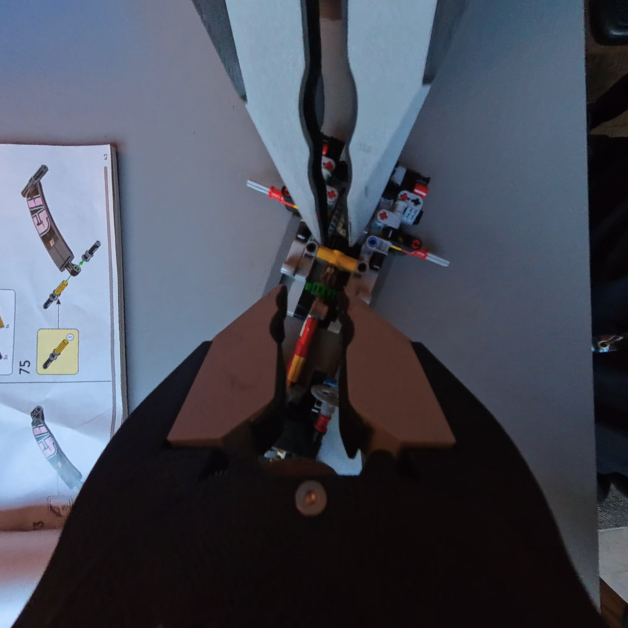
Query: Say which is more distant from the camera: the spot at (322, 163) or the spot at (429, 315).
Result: Comparing the spot at (429, 315) and the spot at (322, 163), the more distant object is the spot at (429, 315).
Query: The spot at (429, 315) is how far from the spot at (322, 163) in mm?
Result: Between the spot at (322, 163) and the spot at (429, 315), the distance is 120 mm.
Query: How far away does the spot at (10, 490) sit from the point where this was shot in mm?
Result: The camera sees the spot at (10, 490) at a depth of 178 mm.
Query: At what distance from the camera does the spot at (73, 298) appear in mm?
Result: The image puts the spot at (73, 298) at a depth of 174 mm.
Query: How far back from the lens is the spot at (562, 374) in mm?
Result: The spot at (562, 374) lies at roughly 189 mm from the camera.
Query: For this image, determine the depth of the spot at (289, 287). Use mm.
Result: The depth at the spot at (289, 287) is 177 mm.
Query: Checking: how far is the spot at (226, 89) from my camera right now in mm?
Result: From the viewpoint of this photo, the spot at (226, 89) is 172 mm away.
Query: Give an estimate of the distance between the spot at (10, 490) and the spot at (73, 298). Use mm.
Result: The actual distance between the spot at (10, 490) and the spot at (73, 298) is close to 137 mm.
